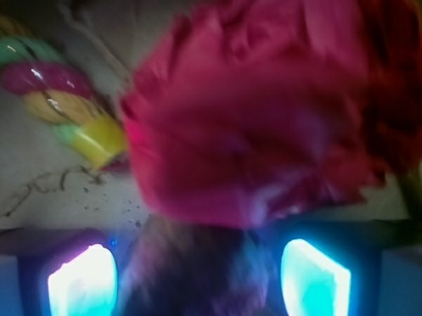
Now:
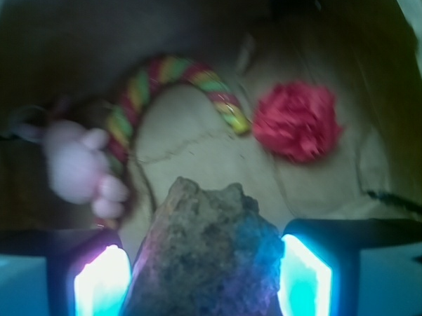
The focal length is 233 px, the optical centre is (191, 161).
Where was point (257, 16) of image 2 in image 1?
out of view
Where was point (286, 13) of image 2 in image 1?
out of view
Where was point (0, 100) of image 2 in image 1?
out of view
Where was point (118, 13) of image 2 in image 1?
out of view
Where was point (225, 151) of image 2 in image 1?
[87, 223]
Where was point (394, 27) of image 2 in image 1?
out of view
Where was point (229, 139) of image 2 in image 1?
[93, 187]
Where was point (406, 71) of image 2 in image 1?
out of view
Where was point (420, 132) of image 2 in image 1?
out of view
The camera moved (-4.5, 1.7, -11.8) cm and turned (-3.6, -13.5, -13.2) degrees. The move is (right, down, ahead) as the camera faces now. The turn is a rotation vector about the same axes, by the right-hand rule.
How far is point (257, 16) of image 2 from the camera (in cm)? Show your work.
In image 1: out of view, so can't triangulate
Depth by eye ~ 18.0 cm
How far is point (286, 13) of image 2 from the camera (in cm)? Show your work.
In image 1: out of view, so can't triangulate
Depth by eye ~ 17.2 cm
